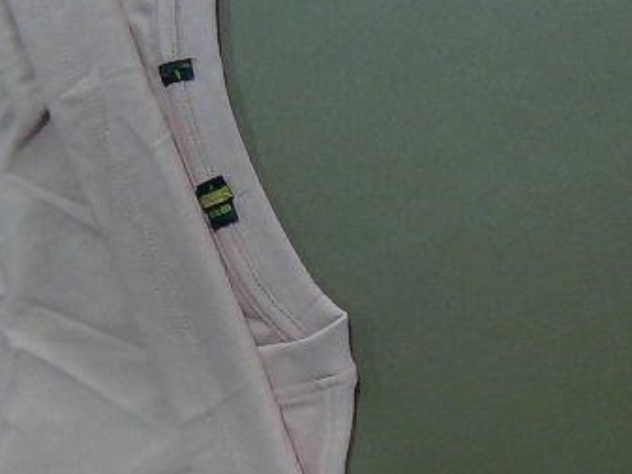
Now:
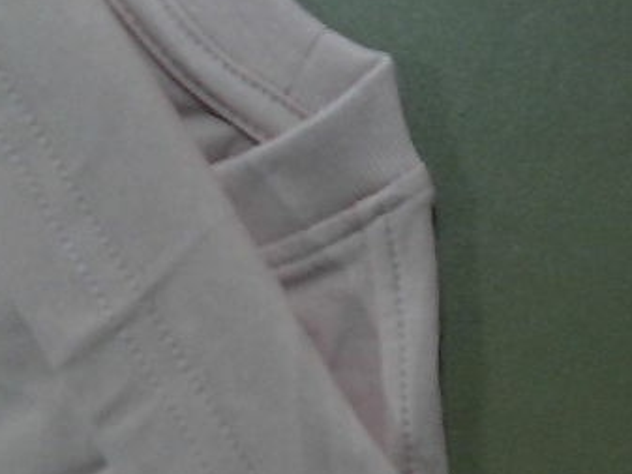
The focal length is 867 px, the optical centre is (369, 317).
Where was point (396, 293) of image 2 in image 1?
[332, 423]
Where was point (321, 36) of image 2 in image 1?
[319, 297]
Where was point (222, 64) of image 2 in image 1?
[271, 302]
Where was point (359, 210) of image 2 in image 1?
[321, 382]
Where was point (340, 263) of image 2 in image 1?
[309, 403]
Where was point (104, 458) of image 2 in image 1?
[191, 468]
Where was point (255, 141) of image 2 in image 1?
[281, 339]
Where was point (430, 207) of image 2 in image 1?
[354, 387]
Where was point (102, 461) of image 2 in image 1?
[190, 469]
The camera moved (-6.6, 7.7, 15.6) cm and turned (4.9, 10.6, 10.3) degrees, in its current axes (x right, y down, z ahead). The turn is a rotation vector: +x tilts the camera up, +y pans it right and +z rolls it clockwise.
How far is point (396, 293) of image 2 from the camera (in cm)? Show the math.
In image 1: (332, 423)
Lens distortion: small
Without the rotation = (332, 423) rotated by (-4.9, -10.6, -10.3) degrees = (195, 522)
Shift in y = 522 − 293 = 229 px
Pixels from centre = 522 − 317 = 205 px
Depth = (focal length × move down − pixels from centre × move ahead) ÷ shift = (867 × 7.7 − 205 × 15.6) ÷ 229 = (6675.9 − 3198) ÷ 229 = 3477.9 ÷ 229 = 15.2 cm
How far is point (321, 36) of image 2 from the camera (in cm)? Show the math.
In image 1: (319, 297)
Lens distortion: small
Without the rotation = (319, 297) rotated by (-4.9, -10.6, -10.3) degrees = (159, 396)
Shift in y = 396 − 36 = 360 px
Pixels from centre = 396 − 317 = 79 px
Depth = (focal length × move down − pixels from centre × move ahead) ÷ shift = (867 × 7.7 − 79 × 15.6) ÷ 360 = (6675.9 − 1232.4) ÷ 360 = 5443.5 ÷ 360 = 15.1 cm
